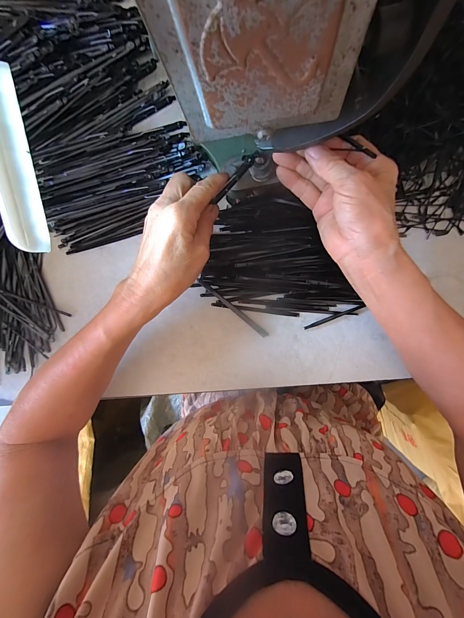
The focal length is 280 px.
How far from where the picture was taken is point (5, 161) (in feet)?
0.437

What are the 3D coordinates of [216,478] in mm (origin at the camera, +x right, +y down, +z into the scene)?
(-13, 135, 223)

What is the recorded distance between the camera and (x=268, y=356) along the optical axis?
0.318m

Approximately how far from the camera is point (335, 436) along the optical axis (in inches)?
10.25

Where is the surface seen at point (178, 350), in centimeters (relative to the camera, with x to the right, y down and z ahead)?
(-6.3, 4.9, 33.4)

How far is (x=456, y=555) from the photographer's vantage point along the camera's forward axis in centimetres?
17.1

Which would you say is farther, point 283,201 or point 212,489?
point 283,201

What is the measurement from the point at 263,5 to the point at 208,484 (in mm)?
274

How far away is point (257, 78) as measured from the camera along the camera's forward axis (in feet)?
0.434

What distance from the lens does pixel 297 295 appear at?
0.309 m

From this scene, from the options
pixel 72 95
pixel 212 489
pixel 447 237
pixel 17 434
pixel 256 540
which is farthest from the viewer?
pixel 72 95

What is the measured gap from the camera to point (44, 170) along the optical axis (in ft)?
1.155

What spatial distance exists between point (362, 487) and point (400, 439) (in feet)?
2.714

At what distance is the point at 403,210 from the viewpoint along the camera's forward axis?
303 mm

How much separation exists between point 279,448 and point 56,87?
471mm

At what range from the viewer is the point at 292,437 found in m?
0.260

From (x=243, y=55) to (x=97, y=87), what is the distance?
30.9 cm

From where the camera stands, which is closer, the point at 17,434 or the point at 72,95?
the point at 17,434

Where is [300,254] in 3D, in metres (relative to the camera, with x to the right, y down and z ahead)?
(0.074, -0.058, 0.301)

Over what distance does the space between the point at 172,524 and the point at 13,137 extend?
0.240 metres

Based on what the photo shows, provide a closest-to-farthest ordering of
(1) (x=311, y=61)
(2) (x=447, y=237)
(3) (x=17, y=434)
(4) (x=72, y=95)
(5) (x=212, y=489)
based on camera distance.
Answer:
(1) (x=311, y=61)
(5) (x=212, y=489)
(3) (x=17, y=434)
(2) (x=447, y=237)
(4) (x=72, y=95)

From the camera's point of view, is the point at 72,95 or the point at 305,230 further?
the point at 72,95

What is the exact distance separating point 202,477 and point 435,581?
0.506 ft
